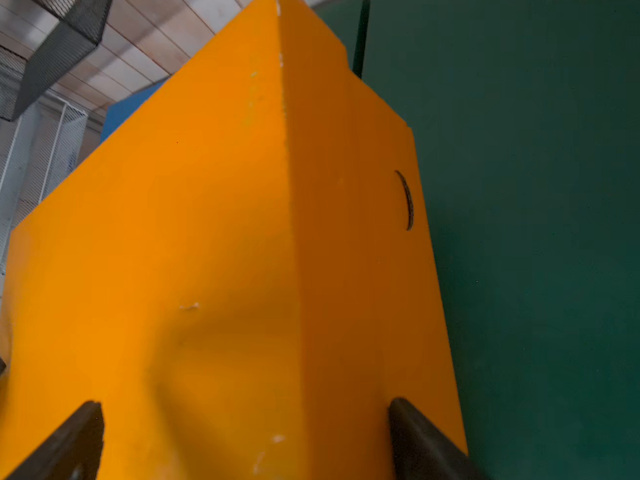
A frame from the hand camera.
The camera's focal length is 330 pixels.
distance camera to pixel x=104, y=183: 13.9 cm
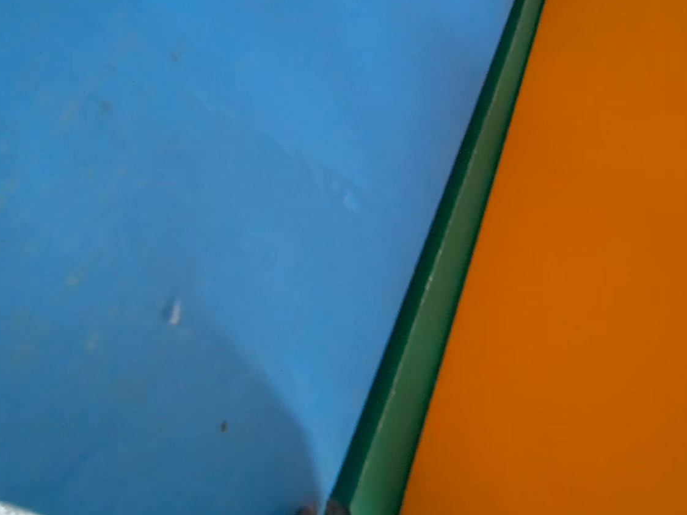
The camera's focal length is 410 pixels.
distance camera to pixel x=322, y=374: 9.9 cm
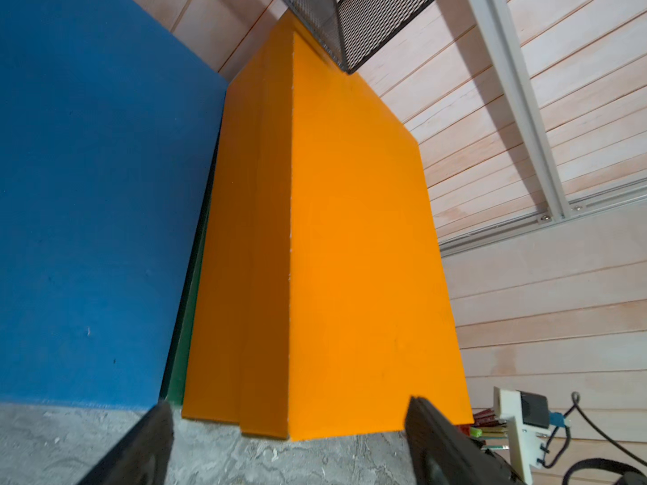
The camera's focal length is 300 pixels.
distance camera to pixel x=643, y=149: 63.8 cm
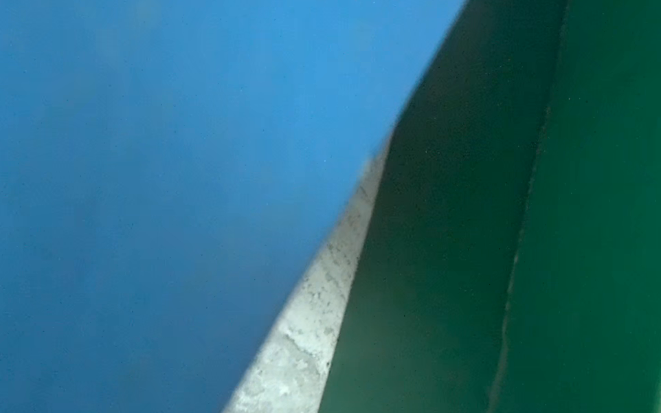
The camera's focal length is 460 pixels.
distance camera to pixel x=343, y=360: 16.0 cm
